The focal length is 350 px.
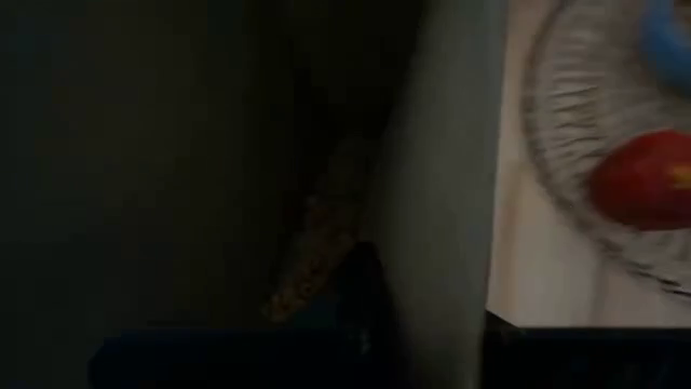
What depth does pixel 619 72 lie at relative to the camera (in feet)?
1.08

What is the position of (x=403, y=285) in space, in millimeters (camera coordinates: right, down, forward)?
(12, 19, 76)

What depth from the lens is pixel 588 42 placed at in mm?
343

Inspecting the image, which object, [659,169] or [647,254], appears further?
[647,254]

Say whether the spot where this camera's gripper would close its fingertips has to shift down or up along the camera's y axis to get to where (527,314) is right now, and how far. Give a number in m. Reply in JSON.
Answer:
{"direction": "down", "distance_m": 0.085}

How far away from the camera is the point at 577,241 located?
1.023 ft

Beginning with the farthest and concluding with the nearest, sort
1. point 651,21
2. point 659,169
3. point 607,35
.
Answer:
point 607,35 → point 651,21 → point 659,169

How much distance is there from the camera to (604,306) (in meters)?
0.30

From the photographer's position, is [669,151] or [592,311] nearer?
[669,151]

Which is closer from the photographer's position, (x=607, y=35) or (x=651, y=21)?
(x=651, y=21)

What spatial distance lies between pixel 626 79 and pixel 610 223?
0.457ft

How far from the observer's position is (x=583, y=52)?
0.34 meters

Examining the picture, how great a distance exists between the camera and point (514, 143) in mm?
338

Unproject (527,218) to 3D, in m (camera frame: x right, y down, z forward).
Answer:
(0.167, 0.020, 0.324)

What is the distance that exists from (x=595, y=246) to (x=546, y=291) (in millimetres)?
58

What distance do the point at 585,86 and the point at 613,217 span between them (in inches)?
5.36

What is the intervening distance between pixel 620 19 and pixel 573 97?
0.09m

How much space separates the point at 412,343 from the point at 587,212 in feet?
1.04

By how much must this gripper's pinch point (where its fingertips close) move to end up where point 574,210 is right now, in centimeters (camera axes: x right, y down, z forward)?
(19.6, -0.8, 20.4)

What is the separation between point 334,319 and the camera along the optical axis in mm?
60

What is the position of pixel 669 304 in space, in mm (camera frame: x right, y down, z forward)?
(269, 89, 289)

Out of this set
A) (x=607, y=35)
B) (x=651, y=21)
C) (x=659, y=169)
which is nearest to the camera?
(x=659, y=169)

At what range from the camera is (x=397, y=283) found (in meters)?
0.08

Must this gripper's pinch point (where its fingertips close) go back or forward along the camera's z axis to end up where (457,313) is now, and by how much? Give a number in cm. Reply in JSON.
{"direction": "back", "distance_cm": 4.9}

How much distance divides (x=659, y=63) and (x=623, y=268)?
179 mm

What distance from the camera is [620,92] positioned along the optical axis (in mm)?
325

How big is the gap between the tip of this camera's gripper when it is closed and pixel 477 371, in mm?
67
